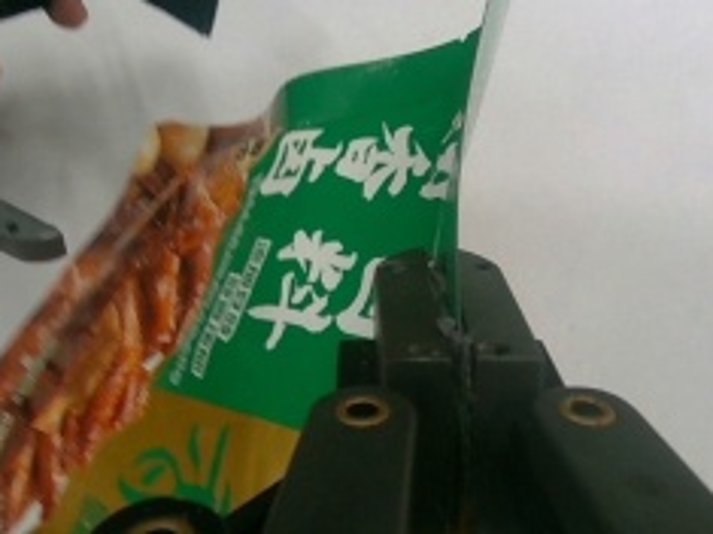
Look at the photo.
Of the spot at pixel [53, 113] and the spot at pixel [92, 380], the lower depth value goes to the spot at pixel [92, 380].
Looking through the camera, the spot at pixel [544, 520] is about 6.5 centimeters away.
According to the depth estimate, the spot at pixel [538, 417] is 7.1 centimeters from the camera.
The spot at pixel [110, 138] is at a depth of 28.2 centimeters.
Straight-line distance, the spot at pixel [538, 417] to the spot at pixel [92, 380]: 17.1 centimeters.
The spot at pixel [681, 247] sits 21.0 centimeters from the camera.
